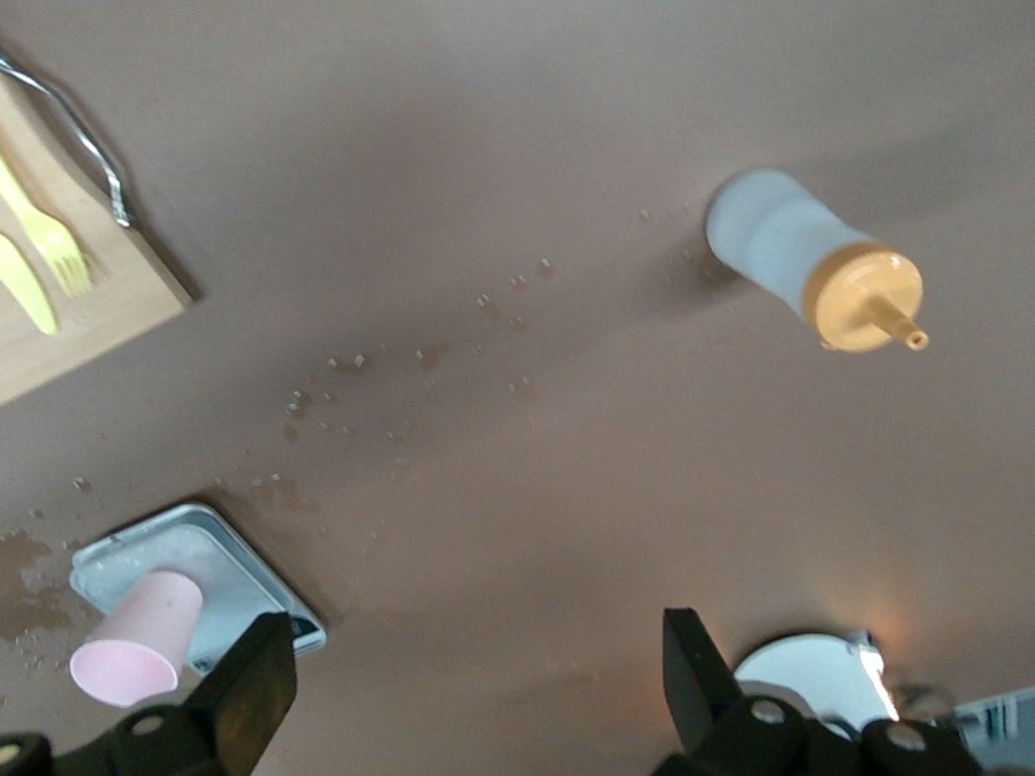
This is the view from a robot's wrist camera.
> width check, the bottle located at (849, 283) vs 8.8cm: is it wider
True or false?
false
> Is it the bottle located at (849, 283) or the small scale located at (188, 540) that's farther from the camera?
the small scale
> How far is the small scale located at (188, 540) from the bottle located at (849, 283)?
523mm
